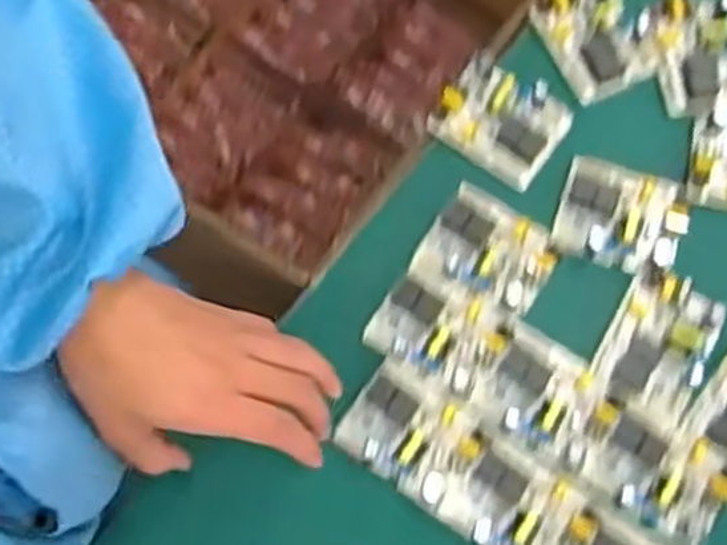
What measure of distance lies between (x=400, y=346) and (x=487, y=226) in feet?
0.33

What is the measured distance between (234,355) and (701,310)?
1.023 ft

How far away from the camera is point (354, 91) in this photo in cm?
93.3

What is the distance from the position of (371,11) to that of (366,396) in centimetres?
50.2

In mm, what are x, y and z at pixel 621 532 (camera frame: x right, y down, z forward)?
(155, 157, 582)

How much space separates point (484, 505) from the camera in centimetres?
59.4

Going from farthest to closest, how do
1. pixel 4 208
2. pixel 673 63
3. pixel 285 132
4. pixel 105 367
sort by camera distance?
pixel 285 132
pixel 673 63
pixel 105 367
pixel 4 208

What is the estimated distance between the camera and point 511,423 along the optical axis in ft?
1.95

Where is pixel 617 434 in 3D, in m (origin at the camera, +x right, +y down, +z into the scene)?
(0.159, 0.101, 0.604)

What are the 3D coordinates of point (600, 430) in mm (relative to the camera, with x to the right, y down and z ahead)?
(147, 98, 598)

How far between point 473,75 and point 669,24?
0.15 m

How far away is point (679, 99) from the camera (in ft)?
2.23

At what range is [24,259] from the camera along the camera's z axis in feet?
1.42

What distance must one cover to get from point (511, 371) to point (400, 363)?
7.1cm

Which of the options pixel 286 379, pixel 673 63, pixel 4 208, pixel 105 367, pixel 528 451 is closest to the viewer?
pixel 4 208

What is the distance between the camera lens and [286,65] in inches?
37.35

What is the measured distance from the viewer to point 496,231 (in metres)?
0.64

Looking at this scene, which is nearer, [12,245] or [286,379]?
[12,245]

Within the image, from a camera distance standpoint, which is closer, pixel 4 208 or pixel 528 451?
pixel 4 208

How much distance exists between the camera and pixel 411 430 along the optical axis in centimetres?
60.2

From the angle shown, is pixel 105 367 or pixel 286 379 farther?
pixel 286 379

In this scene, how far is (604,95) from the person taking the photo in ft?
2.25

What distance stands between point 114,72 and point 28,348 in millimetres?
140
